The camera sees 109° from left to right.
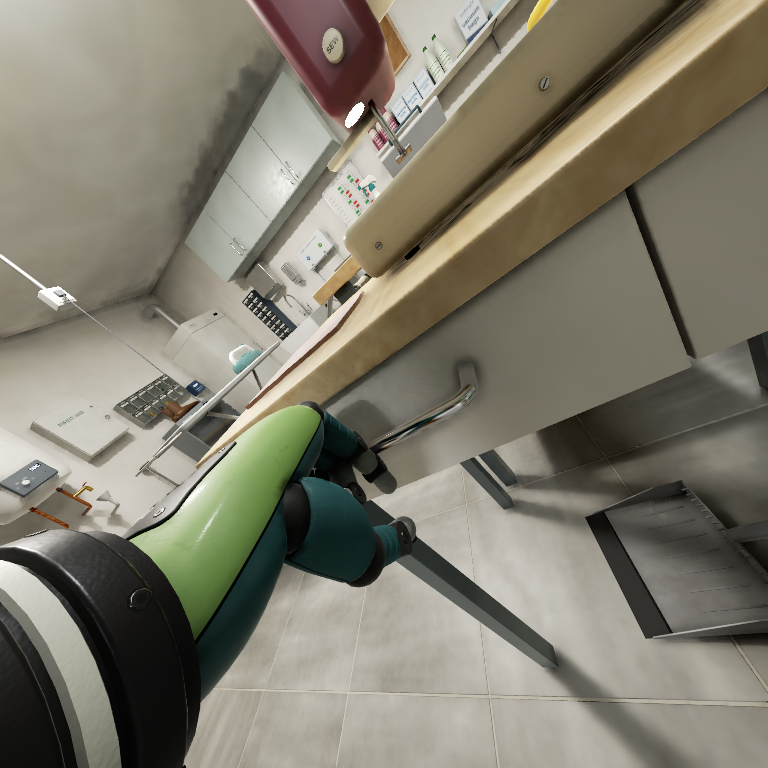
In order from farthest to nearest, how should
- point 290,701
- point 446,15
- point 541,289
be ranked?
point 446,15 → point 290,701 → point 541,289

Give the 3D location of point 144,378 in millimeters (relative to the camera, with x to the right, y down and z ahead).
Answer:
(-2677, -61, 3027)

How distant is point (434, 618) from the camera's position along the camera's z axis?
78.7 cm

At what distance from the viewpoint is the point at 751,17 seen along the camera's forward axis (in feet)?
0.28

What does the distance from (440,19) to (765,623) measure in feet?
11.41

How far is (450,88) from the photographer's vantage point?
2200mm

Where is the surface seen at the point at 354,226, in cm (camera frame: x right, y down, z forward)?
(-2.9, -15.2, 26.2)

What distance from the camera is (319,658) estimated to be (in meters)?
0.95

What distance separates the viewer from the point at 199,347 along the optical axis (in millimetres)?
3179

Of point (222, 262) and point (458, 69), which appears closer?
point (458, 69)

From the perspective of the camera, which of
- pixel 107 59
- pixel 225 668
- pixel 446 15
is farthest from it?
pixel 446 15

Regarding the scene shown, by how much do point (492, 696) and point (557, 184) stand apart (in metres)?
0.93

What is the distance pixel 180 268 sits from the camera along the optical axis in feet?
11.00

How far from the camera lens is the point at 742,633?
45.0 centimetres

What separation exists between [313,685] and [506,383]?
4.123 feet

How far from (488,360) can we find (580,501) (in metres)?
0.81

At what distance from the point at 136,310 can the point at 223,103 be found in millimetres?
2504

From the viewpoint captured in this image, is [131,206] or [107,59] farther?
[131,206]

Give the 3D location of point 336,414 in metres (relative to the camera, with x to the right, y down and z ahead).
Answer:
(-0.040, 0.026, 0.228)

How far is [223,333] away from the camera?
134.57 inches

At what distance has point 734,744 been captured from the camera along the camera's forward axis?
39.5cm

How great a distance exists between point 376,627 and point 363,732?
0.21 metres

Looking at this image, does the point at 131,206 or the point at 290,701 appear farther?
the point at 131,206
